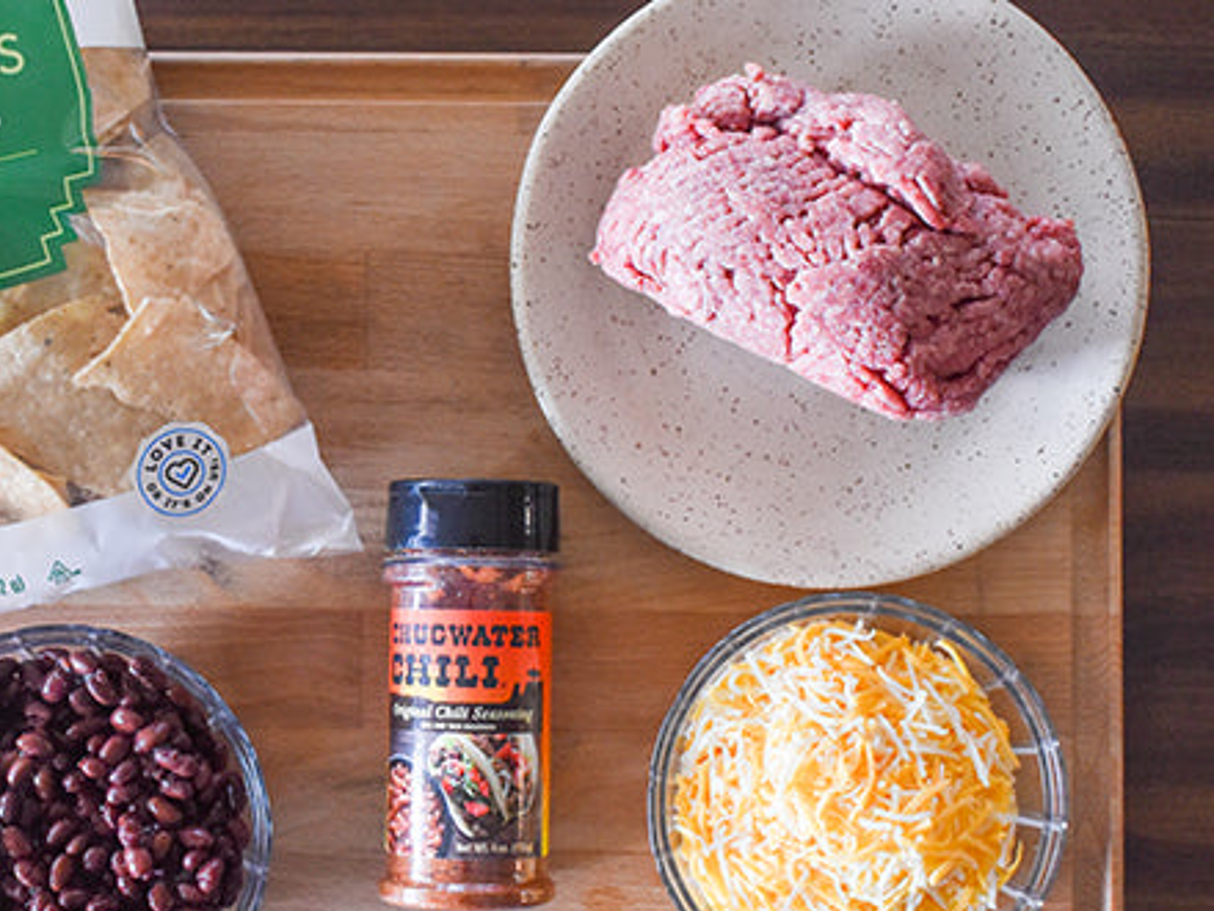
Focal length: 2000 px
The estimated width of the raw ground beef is 85 millimetres.
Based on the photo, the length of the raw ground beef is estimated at 135 millimetres.
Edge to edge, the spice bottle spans 49 millimetres.
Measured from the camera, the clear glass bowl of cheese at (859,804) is 608 millimetres away.
